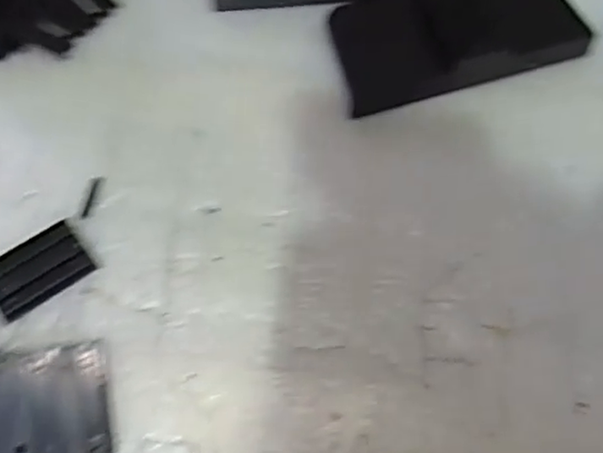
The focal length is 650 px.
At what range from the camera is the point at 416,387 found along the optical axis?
0.330m

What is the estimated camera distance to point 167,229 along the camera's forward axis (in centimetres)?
36.6

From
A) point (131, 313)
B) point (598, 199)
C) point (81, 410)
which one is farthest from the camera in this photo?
point (598, 199)

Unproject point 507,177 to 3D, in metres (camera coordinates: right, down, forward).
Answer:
(0.122, -0.029, 0.386)

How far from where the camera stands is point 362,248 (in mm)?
361

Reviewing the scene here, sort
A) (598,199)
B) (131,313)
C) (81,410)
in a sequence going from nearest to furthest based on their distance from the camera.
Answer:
(81,410) → (131,313) → (598,199)

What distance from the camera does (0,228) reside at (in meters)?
0.360

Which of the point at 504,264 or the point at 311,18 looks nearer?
the point at 504,264

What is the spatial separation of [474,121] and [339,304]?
0.146 m

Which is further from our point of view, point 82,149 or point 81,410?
point 82,149

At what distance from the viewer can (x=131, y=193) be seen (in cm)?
37.6

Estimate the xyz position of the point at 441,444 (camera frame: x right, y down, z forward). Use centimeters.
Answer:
(7.0, 10.8, 31.9)

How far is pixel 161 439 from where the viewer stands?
0.317 m

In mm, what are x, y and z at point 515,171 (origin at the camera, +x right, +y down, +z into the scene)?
(127, -33, 388)

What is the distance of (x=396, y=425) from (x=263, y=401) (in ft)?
0.221

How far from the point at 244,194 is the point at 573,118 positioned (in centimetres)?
21.0

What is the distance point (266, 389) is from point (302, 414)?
22mm

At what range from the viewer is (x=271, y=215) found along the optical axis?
14.62 inches

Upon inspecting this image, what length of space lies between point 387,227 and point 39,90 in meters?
0.226

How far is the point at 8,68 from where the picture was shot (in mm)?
414

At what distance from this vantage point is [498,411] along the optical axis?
1.080 feet

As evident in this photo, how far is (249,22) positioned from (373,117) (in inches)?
4.09

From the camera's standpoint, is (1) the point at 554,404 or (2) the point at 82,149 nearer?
(1) the point at 554,404
